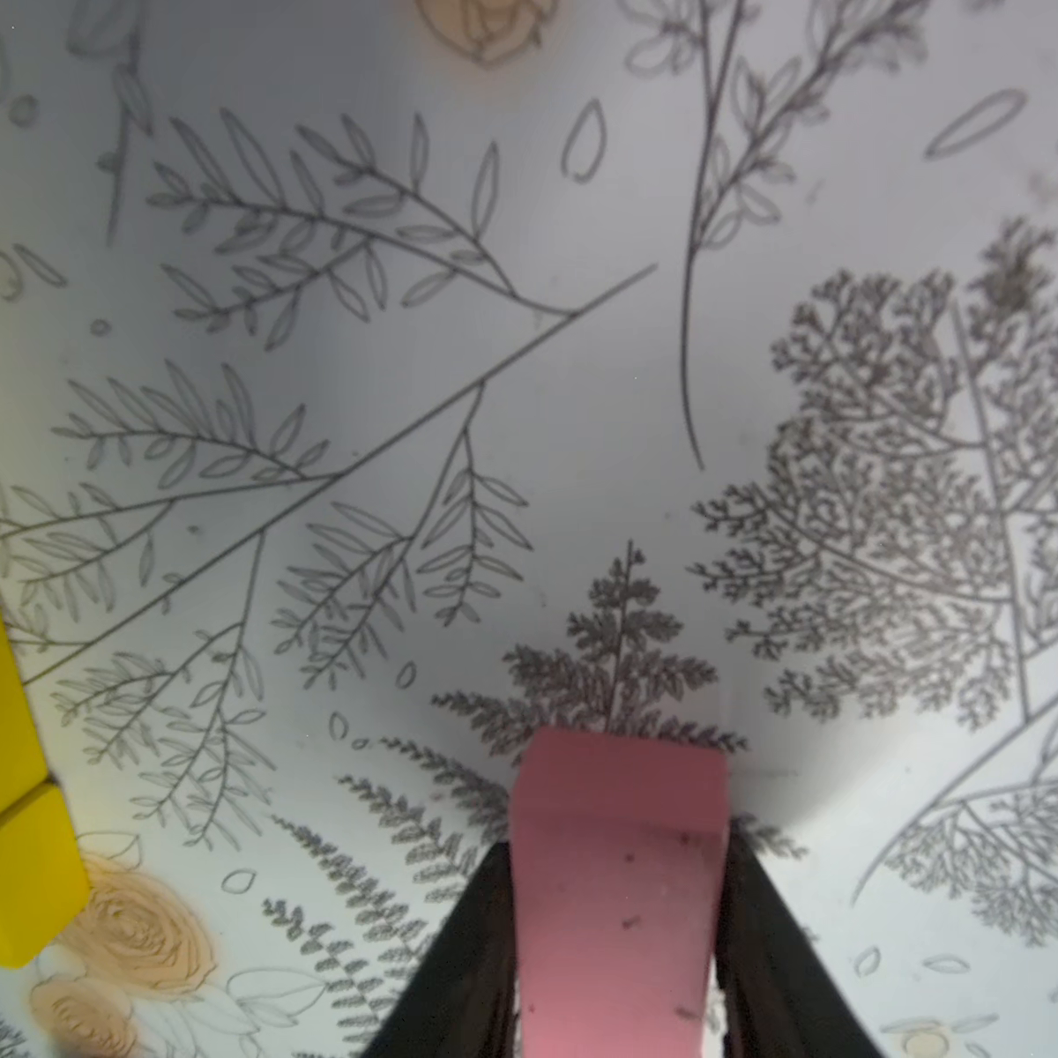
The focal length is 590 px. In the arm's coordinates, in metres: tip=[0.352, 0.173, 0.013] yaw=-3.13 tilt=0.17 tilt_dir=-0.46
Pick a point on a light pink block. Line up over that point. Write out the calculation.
Light pink block: at (619, 806)
Going straight down, the gripper lands at: (617, 872)
Offset right in the image ≈ 0.000 m
Offset up in the image ≈ 0.016 m
Image right, in the arm's axes = (cos(yaw), sin(yaw)) = (cos(-3.13), sin(-3.13)) = (-1.000, -0.012)
Image up, in the arm's axes = (-sin(yaw), cos(yaw)) = (0.012, -1.000)
Move = offset right * image right + offset up * image up = 0.000 * (-1.000, -0.012) + 0.016 * (0.012, -1.000) = (0.000, -0.016) m
New position = tip + move = (0.352, 0.173) + (0.000, -0.016) = (0.352, 0.157) m
Length of the move = sqrt(0.000^2 + (-0.016)^2) = 0.016 m
Lined up already (within 0.02 m)? 0.016 < 0.02, so yes
